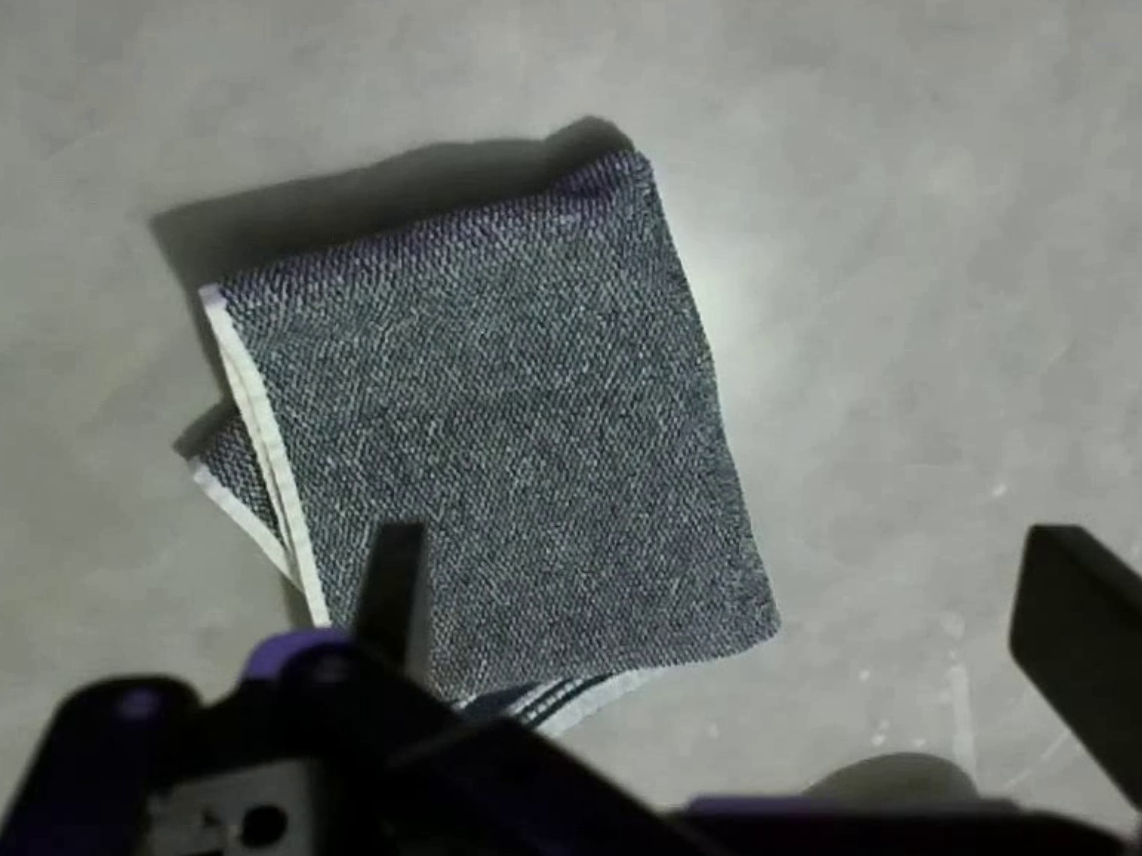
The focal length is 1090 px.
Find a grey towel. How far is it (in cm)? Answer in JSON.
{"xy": [470, 354], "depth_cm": 45.6}
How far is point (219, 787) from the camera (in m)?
0.109
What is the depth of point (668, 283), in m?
0.458
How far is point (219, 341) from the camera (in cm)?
41.7
